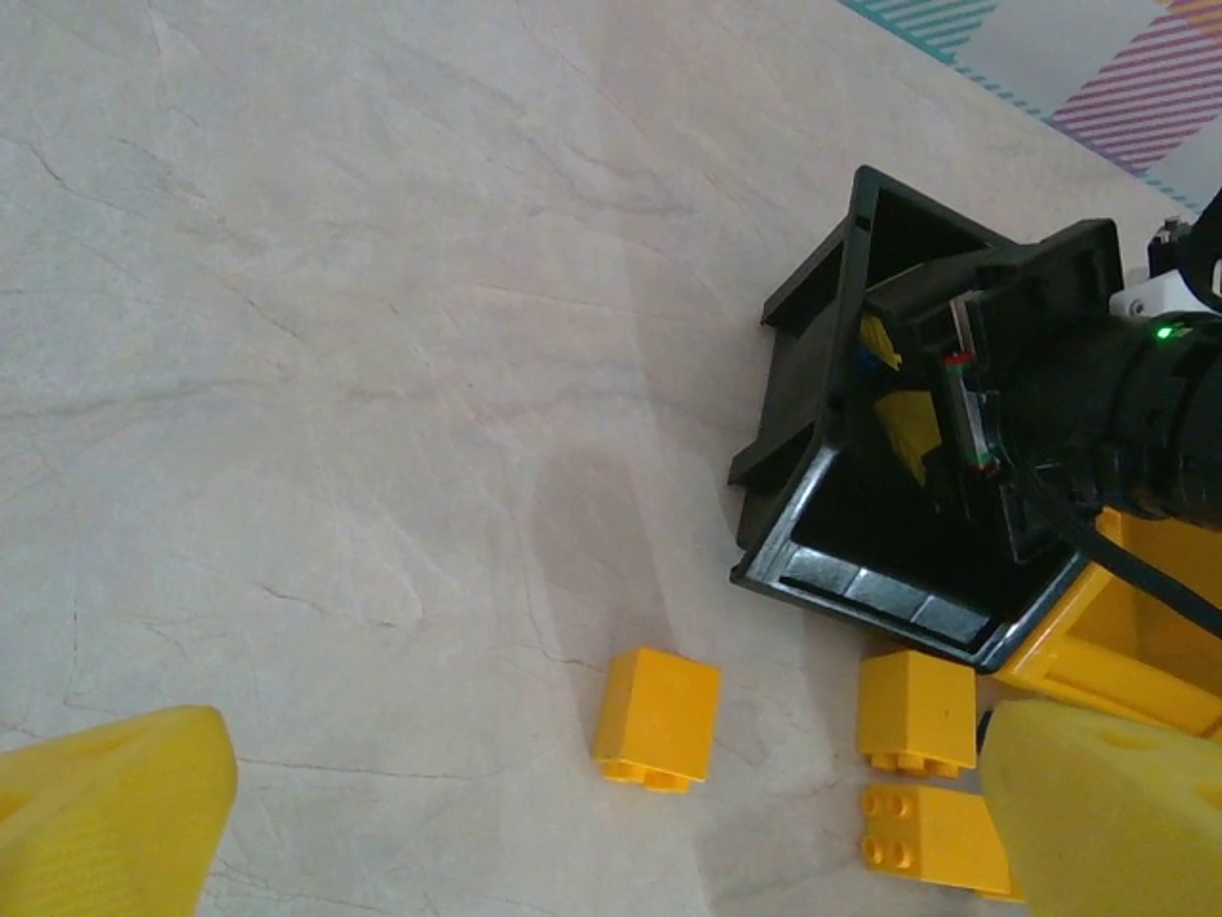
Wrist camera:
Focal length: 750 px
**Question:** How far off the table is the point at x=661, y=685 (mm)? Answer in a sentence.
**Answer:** It's 31 millimetres up.

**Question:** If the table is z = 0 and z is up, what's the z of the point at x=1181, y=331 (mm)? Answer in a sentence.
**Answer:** Its height is 161 millimetres.

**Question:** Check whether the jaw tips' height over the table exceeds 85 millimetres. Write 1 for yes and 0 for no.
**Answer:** 1.

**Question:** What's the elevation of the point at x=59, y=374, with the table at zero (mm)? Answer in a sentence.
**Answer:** It's 0 millimetres up.

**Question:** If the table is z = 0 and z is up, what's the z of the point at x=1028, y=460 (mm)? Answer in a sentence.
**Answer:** Its height is 110 millimetres.

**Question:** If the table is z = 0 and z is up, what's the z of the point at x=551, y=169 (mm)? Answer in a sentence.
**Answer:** Its height is 0 millimetres.

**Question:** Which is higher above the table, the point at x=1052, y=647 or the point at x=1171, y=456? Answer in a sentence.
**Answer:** The point at x=1171, y=456 is higher.

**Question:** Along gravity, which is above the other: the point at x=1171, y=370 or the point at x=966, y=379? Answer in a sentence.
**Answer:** It's the point at x=1171, y=370.

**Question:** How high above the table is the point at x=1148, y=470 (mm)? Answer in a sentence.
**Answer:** Its height is 145 millimetres.

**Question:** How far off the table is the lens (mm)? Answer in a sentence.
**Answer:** It's 277 millimetres up.

